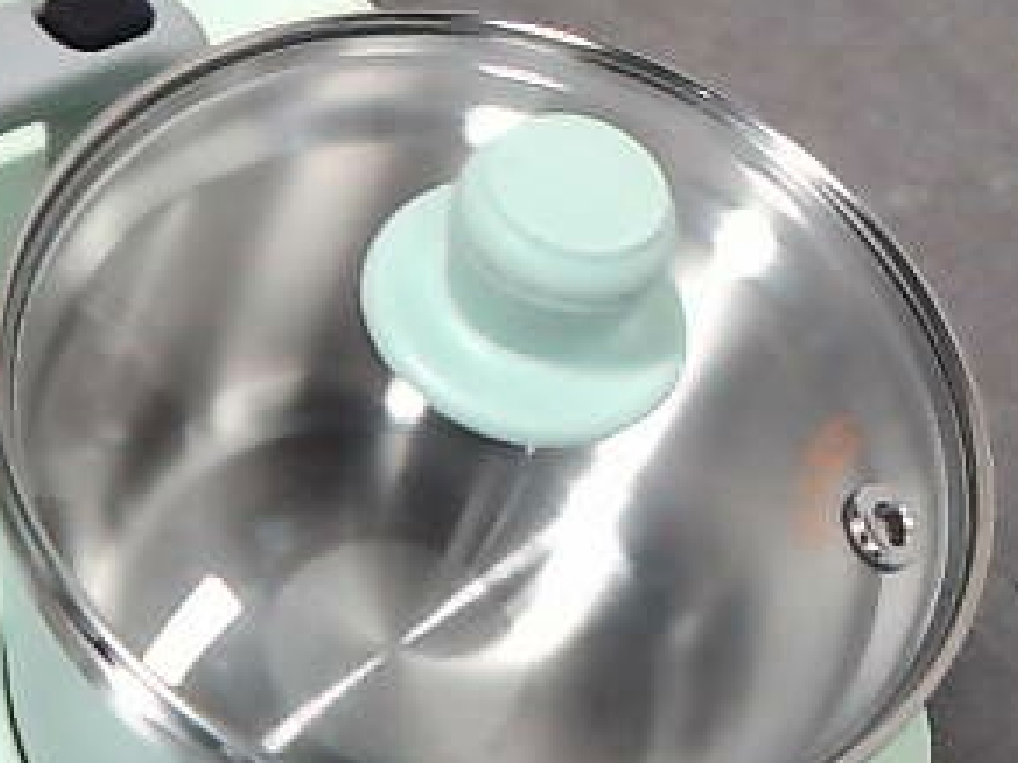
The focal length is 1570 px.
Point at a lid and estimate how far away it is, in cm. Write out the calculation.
Position in the image: (491, 442)
Endpoints: (7, 301), (978, 582)
Span in the image = √((978 − 7)² + (582 − 301)²) = 1011 px
Actual span ≈ 15.3 cm
Depth = focal length × actual span / span in the image = 1570 × 15.3 / 1011 = 23.8 cm
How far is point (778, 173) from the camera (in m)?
0.276
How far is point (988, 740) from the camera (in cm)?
39.9
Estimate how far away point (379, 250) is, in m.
0.234
